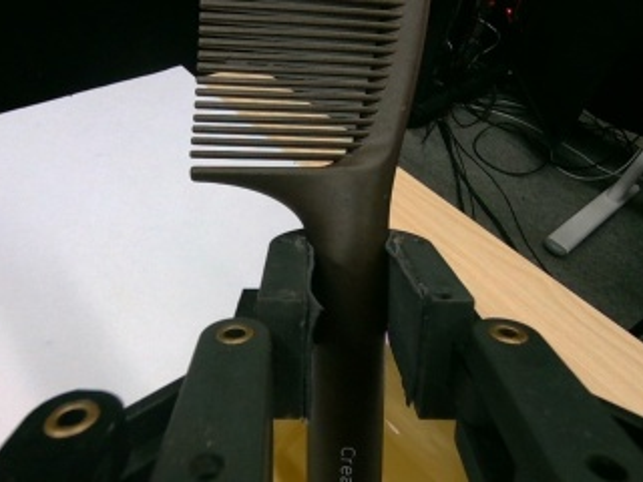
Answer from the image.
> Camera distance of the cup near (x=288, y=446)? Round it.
21 centimetres.
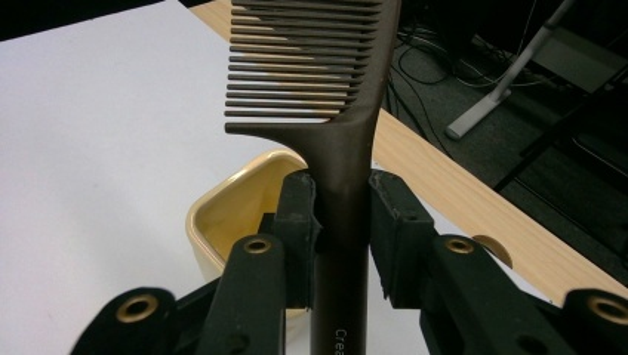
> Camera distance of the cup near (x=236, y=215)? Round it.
21 centimetres.
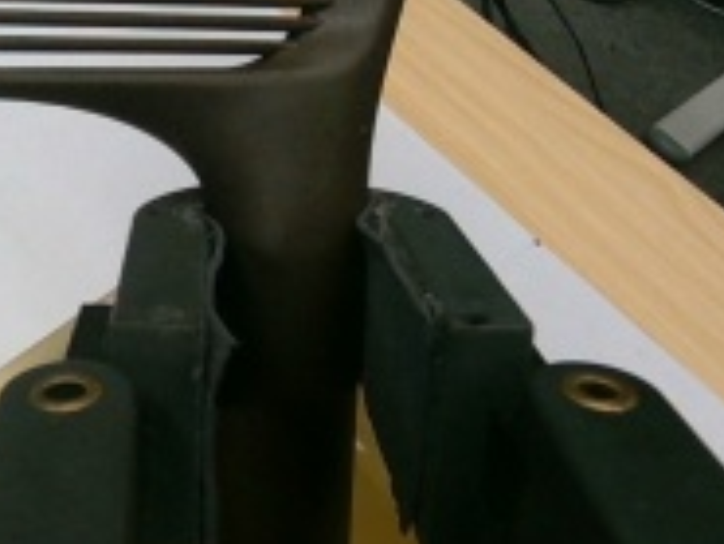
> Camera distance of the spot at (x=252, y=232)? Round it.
9 centimetres.
